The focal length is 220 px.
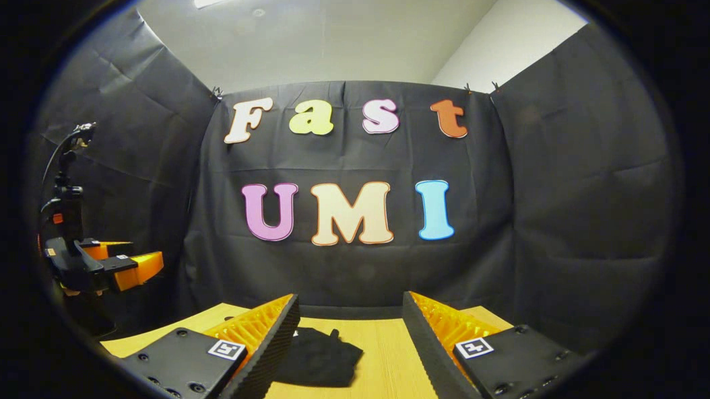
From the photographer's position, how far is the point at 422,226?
3.051ft

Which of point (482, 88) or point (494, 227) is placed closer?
point (494, 227)

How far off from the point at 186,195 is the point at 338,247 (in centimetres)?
84.9

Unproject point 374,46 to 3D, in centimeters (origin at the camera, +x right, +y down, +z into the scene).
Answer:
(21.3, -177.0, 173.2)

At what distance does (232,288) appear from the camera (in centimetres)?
87.1

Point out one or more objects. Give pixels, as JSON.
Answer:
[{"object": "wooden table", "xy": [379, 381]}]

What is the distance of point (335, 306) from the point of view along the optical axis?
86.4 centimetres

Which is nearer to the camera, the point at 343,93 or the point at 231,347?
the point at 231,347

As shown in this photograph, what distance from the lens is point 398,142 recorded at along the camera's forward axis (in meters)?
1.04

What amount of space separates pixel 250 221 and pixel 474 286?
1.11 m

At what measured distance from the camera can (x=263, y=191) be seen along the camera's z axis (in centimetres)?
98.1

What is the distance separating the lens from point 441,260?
891 millimetres

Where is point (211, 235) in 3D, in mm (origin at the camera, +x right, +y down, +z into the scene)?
(-725, 192, 937)

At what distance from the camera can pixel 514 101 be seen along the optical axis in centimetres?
89.7

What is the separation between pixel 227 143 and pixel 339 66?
1672 millimetres

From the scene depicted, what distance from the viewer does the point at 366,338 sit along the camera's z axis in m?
0.56

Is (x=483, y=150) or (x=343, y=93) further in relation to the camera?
(x=343, y=93)

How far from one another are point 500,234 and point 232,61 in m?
2.72
